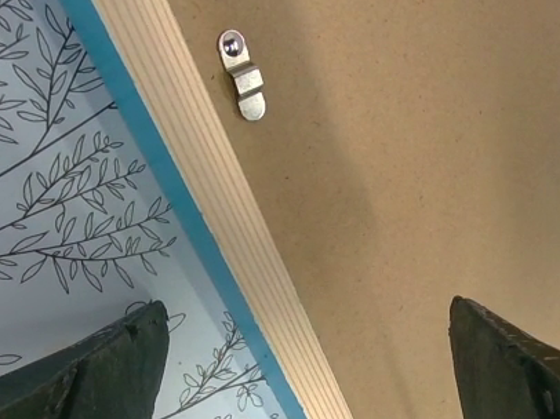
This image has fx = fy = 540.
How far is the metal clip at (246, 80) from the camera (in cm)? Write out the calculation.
Real size ≈ 2.2 cm
Edge pixels: (228, 31), (260, 118)
Apparent size = √((260 - 228)² + (118 - 31)²) = 93 px
Depth = focal length · real size / apparent size = 540 · 2.2 / 93 = 12.8 cm
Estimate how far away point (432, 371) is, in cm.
22.5
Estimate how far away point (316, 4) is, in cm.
14.4
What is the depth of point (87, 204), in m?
0.132
